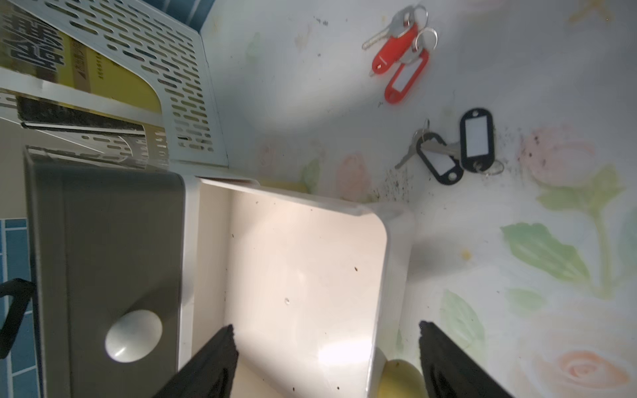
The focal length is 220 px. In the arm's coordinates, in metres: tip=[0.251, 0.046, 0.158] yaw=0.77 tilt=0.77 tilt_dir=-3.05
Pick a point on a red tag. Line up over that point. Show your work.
Red tag: at (399, 86)
Going straight down, the gripper lands at: (418, 262)
Gap right in the image ≈ -0.018 m
Gap up in the image ≈ 0.160 m
Image right, in the arm's axes = (cos(yaw), sin(yaw)) = (cos(0.77), sin(0.77)) = (0.718, 0.696)
Image up, in the arm's axes = (-sin(yaw), cos(yaw)) = (-0.696, 0.718)
Move = gap right × image right + gap up × image up = -0.018 × (0.718, 0.696) + 0.160 × (-0.696, 0.718) = (-0.124, 0.102) m
Goal = tip + move = (0.251, 0.046) + (-0.124, 0.102) = (0.127, 0.148) m
Distance to move = √((-0.124)² + 0.102²) = 0.161 m
Already lined up (within 0.02 m)? 0.161 ≥ 0.02, so no
